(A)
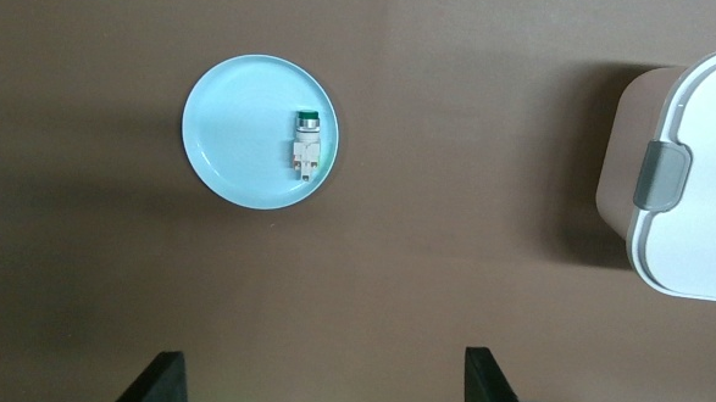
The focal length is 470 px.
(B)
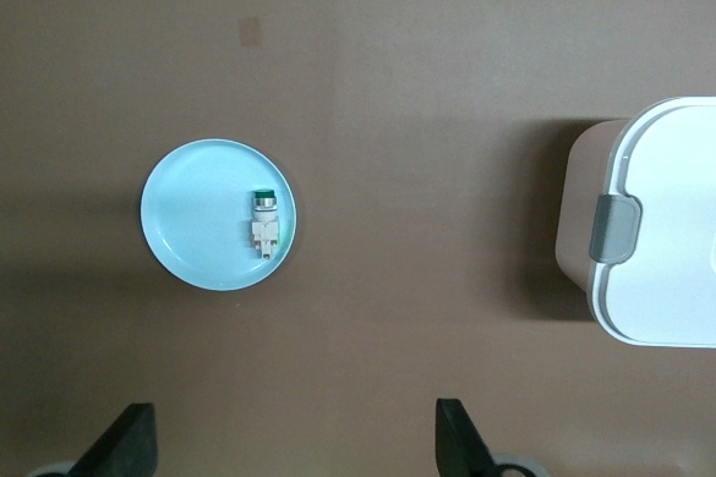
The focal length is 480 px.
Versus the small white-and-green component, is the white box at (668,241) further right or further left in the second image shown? right
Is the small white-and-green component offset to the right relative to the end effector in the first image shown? no
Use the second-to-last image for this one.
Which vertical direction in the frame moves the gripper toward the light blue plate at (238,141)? up
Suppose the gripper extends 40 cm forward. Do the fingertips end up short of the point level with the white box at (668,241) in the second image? no
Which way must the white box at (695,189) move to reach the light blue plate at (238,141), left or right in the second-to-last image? left
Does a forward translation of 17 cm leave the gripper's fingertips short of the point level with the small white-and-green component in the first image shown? yes
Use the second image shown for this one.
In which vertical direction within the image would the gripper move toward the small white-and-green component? up
